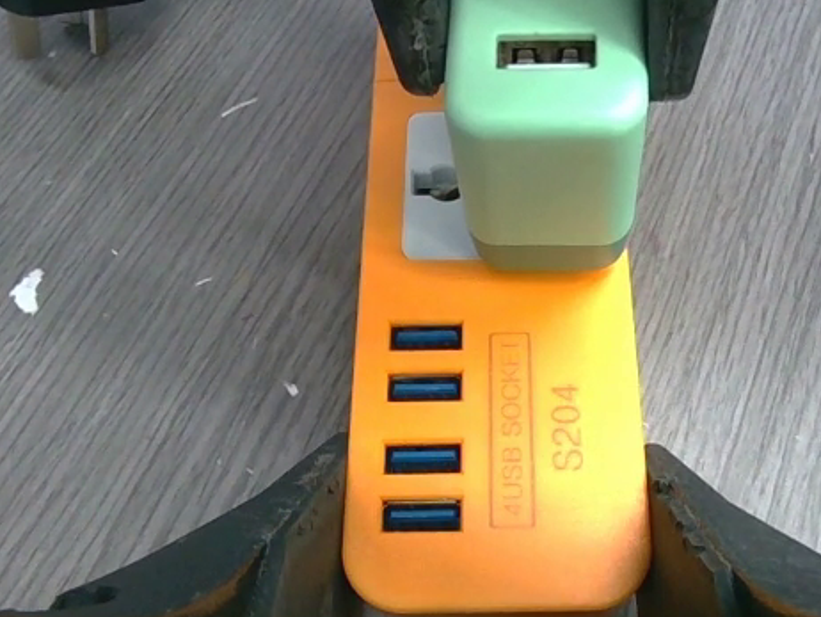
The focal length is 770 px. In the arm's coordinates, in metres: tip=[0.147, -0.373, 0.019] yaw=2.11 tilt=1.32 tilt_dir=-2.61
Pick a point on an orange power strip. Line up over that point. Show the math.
Orange power strip: pixel (494, 541)
Going straight down, the gripper lands at: (495, 459)
Gap right in the image ≈ 0.000 m
Gap up in the image ≈ -0.021 m
Image right, in the arm's axes = (cos(yaw), sin(yaw)) = (cos(2.11), sin(2.11)) = (-0.513, 0.858)
Image up, in the arm's axes = (-sin(yaw), cos(yaw)) = (-0.858, -0.513)
Move = gap right × image right + gap up × image up = 0.000 × (-0.513, 0.858) + (-0.021) × (-0.858, -0.513) = (0.018, 0.011) m
New position = tip + move = (0.147, -0.373) + (0.018, 0.011) = (0.165, -0.362) m
Distance to move = √(0.018² + 0.011²) = 0.021 m
Lined up to begin with (within 0.02 m)? 0.021 ≥ 0.02, so no
